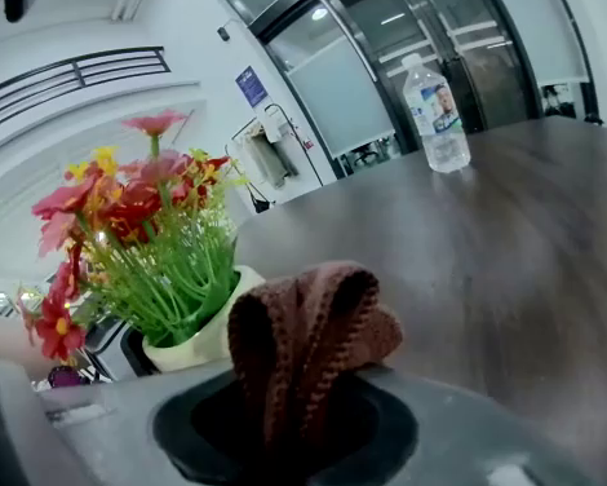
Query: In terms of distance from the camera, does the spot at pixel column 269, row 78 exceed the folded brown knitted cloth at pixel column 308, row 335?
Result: yes
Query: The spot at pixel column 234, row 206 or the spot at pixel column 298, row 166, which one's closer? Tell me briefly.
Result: Should be the spot at pixel column 298, row 166.
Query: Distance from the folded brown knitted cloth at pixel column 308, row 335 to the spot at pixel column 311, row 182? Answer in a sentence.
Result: It's about 7.9 ft.
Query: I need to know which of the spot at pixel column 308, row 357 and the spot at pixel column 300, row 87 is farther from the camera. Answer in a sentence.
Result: That's the spot at pixel column 300, row 87.
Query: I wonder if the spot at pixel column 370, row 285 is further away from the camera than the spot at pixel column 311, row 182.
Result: no
